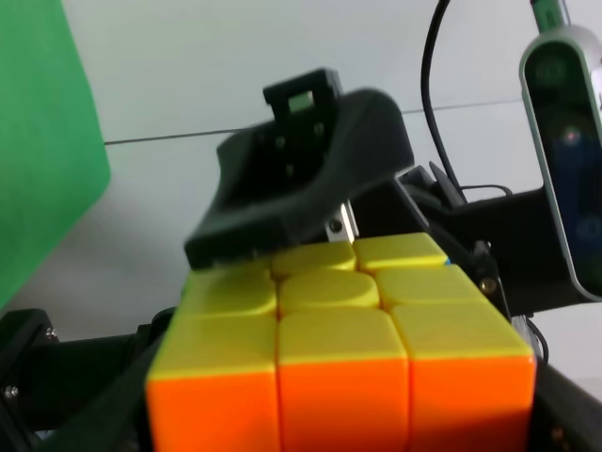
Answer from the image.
Taking depth into account, point (488, 40) and point (319, 396) are 57.6 centimeters apart.
The image puts point (319, 396) at a depth of 7.9 centimeters.
Out of point (570, 348) and point (415, 287), closest to the camera is point (415, 287).
The estimated depth of point (388, 32) from the camera is 57.3 centimeters.
Taking depth into account, point (415, 287) and point (123, 172) are 57.4 centimeters apart.
